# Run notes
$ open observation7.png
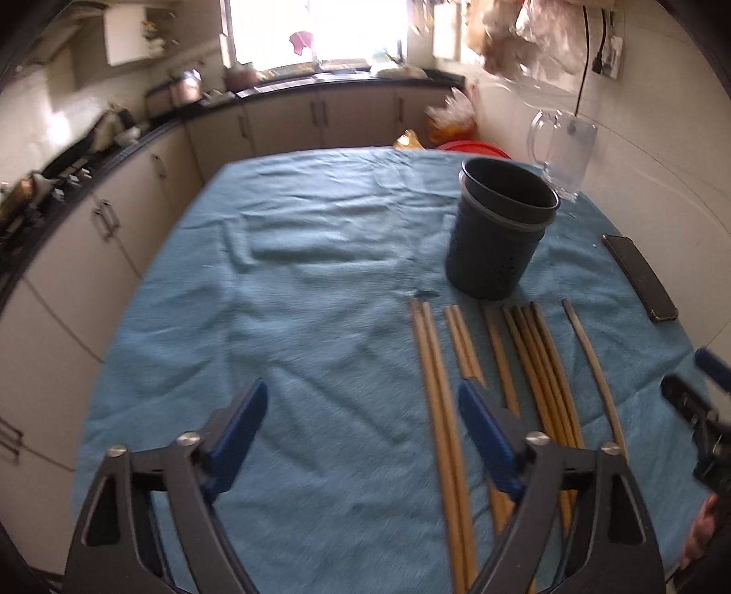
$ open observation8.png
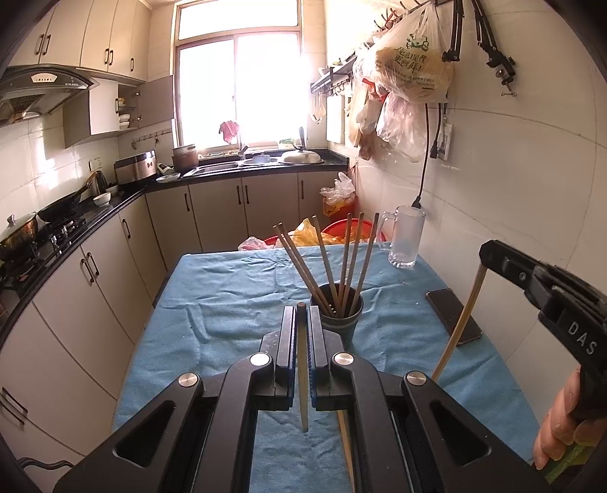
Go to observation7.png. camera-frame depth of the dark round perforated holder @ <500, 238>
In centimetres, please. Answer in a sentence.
The z-distance from the camera to the dark round perforated holder @ <500, 238> is 18.3 centimeters.
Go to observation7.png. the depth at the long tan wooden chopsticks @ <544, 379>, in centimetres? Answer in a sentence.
Measured from the camera, the long tan wooden chopsticks @ <544, 379> are 17.6 centimeters away.
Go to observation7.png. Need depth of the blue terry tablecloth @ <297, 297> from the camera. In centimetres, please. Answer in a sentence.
The z-distance from the camera to the blue terry tablecloth @ <297, 297> is 23.8 centimeters.
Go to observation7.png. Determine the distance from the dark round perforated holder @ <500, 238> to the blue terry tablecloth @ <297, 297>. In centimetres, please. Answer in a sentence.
The real-world distance between the dark round perforated holder @ <500, 238> and the blue terry tablecloth @ <297, 297> is approximately 17.1 centimeters.
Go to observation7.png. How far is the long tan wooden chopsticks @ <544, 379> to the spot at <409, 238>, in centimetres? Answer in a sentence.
The straight-line distance between the long tan wooden chopsticks @ <544, 379> and the spot at <409, 238> is 19.3 centimeters.
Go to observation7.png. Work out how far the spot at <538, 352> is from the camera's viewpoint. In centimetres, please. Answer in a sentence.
Along the camera's viewing axis, the spot at <538, 352> is 19.5 centimeters out.
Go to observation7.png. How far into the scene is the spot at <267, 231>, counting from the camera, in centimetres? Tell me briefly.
The scene depth at the spot at <267, 231> is 30.4 centimeters.
